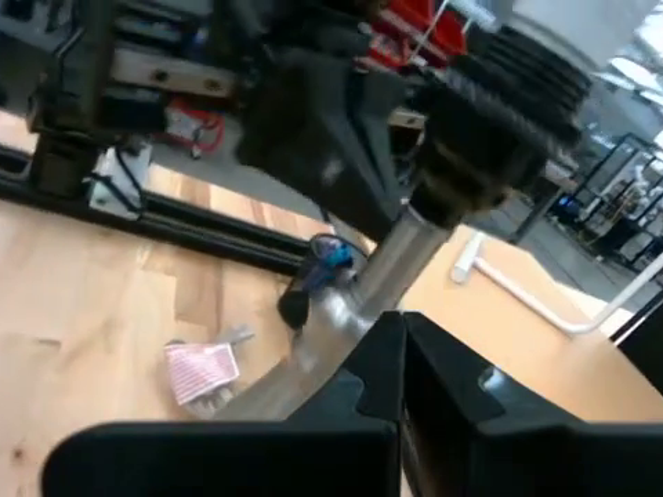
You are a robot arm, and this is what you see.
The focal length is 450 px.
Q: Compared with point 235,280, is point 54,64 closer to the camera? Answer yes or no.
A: Yes
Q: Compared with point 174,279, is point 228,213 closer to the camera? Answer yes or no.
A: No
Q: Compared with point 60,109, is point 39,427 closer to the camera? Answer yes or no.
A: Yes
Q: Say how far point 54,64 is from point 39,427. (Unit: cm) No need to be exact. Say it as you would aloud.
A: Thirty-one centimetres
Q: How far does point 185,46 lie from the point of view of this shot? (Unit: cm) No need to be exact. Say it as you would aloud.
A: Eighteen centimetres
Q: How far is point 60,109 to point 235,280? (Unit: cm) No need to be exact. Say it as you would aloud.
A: Twenty-four centimetres
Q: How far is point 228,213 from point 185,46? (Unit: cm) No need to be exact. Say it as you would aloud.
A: Forty-seven centimetres
